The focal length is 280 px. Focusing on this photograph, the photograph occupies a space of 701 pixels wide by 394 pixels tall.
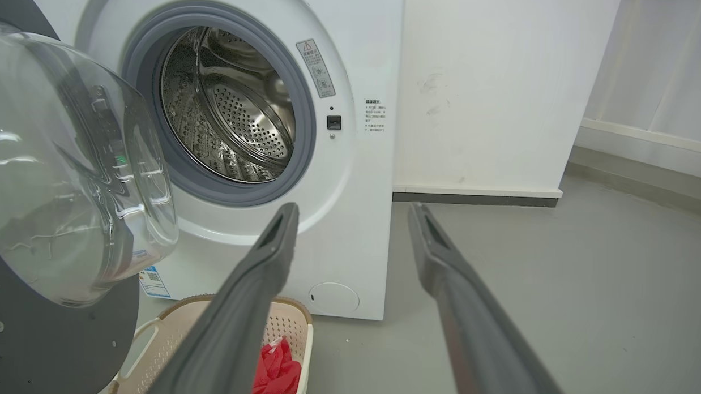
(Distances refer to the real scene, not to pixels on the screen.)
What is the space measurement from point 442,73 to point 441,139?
0.745ft

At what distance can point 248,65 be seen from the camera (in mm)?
776

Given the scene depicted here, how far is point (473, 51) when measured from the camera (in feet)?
2.91

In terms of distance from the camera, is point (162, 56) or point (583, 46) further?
point (583, 46)

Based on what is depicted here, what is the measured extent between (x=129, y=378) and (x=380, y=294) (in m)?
0.47

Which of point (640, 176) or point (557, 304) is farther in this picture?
point (640, 176)

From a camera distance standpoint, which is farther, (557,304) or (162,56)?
(557,304)

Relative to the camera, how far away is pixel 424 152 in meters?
1.07

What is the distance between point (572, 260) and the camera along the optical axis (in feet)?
2.81

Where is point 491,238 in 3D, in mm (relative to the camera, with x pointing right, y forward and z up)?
(478, 958, -142)

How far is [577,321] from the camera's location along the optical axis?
2.204 ft

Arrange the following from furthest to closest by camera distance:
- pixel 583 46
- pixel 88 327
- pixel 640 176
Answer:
1. pixel 640 176
2. pixel 583 46
3. pixel 88 327

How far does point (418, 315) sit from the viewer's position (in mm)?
706

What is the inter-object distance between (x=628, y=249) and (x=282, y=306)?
3.593 ft

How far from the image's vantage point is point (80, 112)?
250 millimetres

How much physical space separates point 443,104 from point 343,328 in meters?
0.79

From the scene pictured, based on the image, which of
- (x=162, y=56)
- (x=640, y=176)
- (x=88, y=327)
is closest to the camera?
(x=88, y=327)

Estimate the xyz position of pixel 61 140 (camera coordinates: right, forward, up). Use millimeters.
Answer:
(-247, 225, 48)

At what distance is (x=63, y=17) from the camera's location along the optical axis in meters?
0.40

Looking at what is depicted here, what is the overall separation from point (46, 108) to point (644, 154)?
1794mm

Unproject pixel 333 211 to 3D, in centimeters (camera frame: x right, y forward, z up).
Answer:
(-3.3, 51.2, -2.6)

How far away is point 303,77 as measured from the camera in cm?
42.4

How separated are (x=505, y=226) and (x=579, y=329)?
1.366 ft
